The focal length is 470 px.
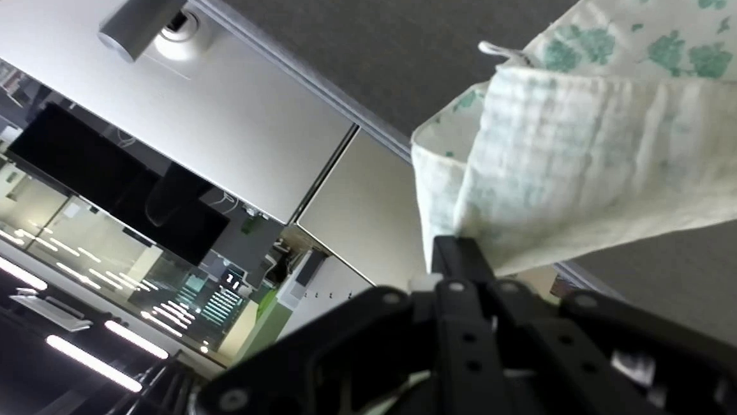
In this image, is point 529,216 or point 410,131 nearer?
point 529,216

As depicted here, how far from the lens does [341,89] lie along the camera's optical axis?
18.70 inches

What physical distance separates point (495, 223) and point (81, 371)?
19.770 feet

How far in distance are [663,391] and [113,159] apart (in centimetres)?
341.3

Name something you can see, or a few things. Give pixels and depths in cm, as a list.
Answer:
- folded cloth (568,168): 16.0 cm

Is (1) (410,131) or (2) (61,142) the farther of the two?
(2) (61,142)

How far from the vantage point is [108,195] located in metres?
2.992

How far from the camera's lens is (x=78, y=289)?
18.717 ft

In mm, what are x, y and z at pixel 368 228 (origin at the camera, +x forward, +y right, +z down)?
(759, 0, 34)

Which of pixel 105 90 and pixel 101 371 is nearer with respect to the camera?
pixel 105 90

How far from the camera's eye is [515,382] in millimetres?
93

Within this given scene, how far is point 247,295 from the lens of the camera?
6330 mm

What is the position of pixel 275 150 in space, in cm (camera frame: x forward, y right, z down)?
(74.0, -14.6, -9.0)

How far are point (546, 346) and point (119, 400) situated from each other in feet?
19.388

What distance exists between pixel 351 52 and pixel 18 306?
633.2cm

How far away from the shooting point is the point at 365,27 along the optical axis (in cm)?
49.2

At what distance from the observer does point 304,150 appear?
0.738m

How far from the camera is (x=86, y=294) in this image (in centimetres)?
573.4
